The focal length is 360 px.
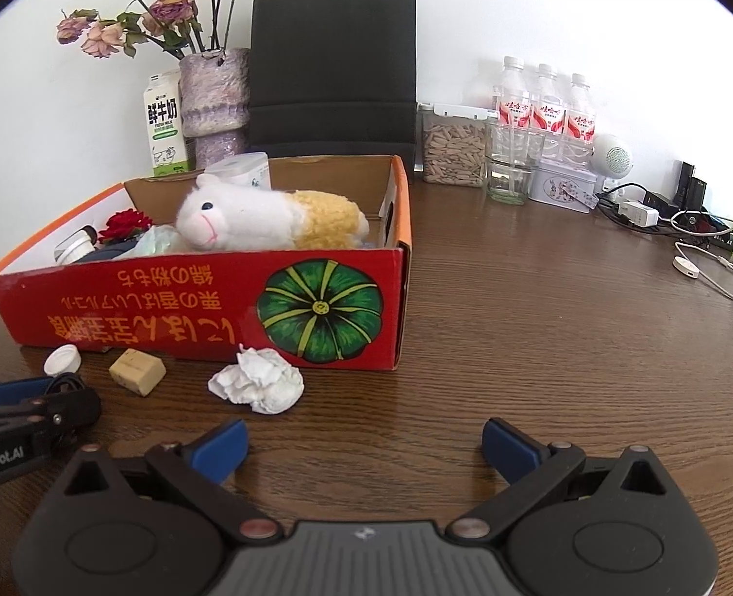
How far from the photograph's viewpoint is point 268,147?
0.53 m

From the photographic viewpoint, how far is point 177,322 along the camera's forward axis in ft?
0.57

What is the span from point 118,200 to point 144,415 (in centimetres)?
31.4

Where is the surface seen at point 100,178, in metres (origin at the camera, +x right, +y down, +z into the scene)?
(-0.667, -0.324, 0.695)

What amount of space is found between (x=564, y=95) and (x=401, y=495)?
642mm

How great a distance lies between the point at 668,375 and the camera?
17.9 cm

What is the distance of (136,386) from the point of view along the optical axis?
0.17 meters

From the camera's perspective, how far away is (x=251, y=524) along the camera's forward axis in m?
0.05

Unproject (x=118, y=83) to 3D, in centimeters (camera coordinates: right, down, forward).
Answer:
(-55.3, -50.6, 56.4)

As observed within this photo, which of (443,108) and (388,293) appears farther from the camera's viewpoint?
(443,108)

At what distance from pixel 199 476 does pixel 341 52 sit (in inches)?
21.62

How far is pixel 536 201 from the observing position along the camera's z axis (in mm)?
488

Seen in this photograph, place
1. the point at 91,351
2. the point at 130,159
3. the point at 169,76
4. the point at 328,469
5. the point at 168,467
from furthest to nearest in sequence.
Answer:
the point at 130,159, the point at 169,76, the point at 91,351, the point at 328,469, the point at 168,467

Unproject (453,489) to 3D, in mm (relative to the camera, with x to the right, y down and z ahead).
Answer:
(36, 77, 129)

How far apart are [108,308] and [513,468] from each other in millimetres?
217

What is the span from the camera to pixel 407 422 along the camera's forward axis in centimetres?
16.0

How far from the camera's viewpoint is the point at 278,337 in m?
0.18

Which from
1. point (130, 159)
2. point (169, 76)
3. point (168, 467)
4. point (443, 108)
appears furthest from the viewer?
point (130, 159)

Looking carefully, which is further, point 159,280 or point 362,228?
point 362,228

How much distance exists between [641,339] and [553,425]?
0.432 ft

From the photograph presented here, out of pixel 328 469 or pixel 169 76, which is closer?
pixel 328 469

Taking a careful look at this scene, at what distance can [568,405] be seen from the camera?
0.17 metres

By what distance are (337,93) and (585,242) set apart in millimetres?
394
